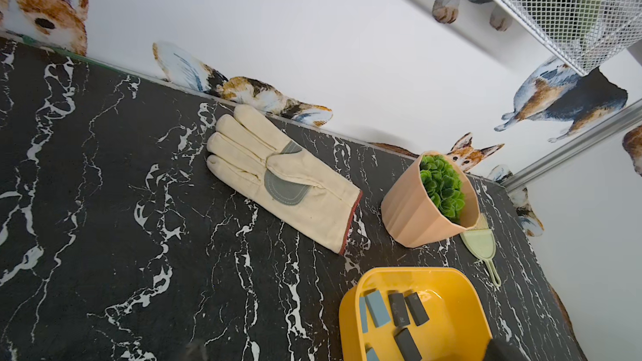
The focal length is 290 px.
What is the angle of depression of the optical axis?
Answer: About 47°.
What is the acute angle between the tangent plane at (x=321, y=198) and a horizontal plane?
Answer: About 4°.
